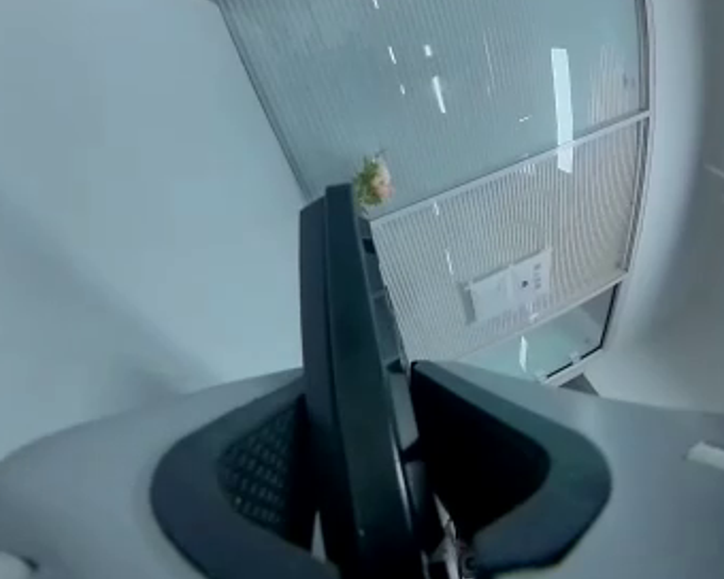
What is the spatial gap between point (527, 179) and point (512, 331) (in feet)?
3.320

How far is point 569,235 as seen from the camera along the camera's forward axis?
1460 millimetres

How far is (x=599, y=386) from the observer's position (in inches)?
95.51

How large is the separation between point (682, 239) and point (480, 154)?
1.962 metres

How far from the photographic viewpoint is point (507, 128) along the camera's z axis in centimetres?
104.7

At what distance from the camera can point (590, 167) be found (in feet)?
3.976

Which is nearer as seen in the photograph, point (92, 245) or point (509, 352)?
point (92, 245)

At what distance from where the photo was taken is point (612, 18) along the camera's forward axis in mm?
770

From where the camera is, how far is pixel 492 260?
4.826 ft

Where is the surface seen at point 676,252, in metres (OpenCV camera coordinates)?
(2.313, -0.143, 1.774)

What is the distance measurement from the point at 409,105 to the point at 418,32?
9.64 inches

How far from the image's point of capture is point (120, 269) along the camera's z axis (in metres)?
0.224

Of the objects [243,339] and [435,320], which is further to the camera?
[435,320]

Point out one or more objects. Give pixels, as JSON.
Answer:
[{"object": "keyboard", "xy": [354, 396]}]

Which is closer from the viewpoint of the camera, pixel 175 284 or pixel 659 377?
pixel 175 284

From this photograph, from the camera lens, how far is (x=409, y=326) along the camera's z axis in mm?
1672

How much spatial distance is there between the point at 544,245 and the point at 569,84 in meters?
0.794

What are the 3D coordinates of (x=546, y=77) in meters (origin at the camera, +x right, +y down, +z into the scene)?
(0.706, -0.777, 0.925)
